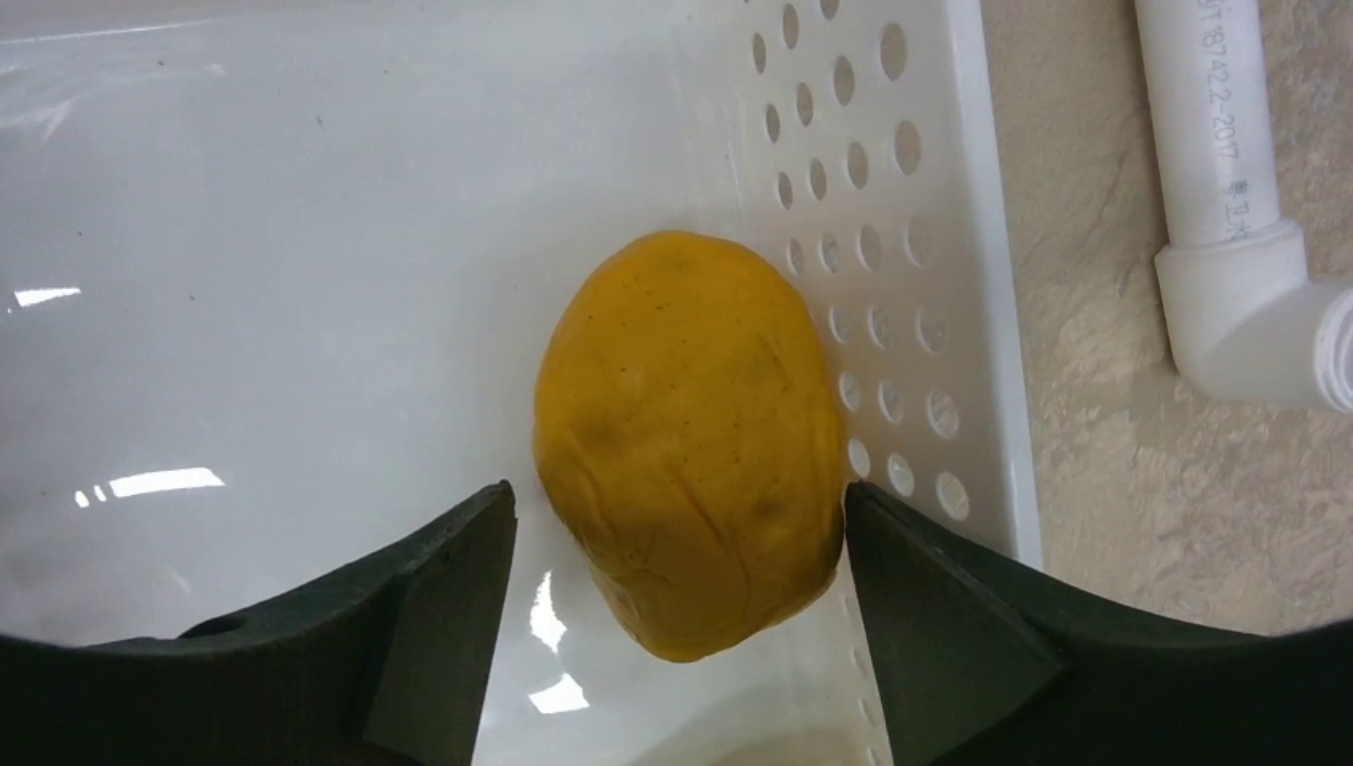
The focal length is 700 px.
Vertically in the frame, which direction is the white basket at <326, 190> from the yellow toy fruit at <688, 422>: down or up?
Up

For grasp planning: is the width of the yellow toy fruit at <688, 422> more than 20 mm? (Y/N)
Y

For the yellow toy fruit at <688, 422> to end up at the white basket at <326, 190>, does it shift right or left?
Left

